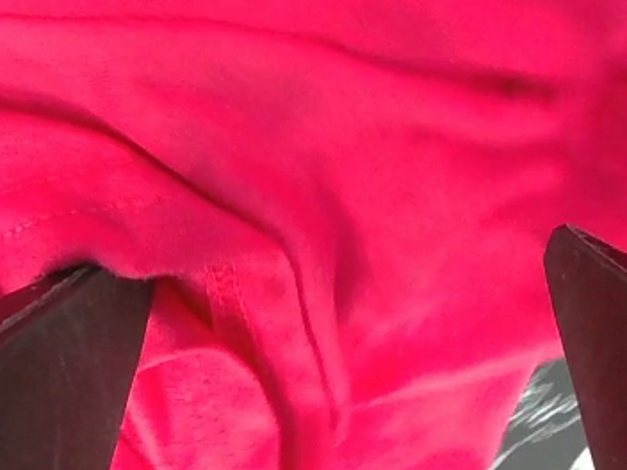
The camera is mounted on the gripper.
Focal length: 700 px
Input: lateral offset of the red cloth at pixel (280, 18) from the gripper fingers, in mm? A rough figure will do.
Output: 12 mm to the left
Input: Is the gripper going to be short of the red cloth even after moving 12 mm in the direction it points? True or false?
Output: true
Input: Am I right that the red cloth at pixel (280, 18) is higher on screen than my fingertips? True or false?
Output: true
